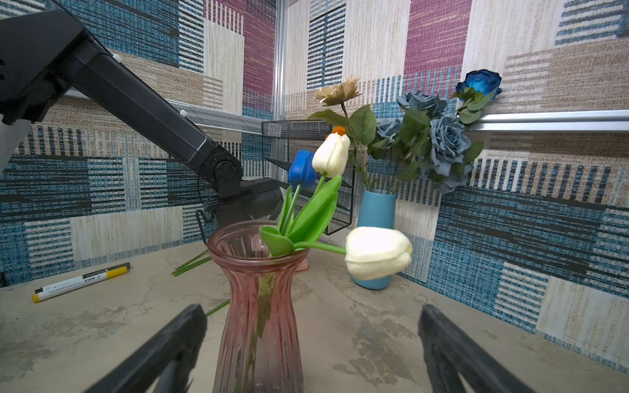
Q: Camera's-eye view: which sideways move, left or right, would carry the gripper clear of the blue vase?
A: left
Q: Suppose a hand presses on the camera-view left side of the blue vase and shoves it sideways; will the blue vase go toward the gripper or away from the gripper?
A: away from the gripper
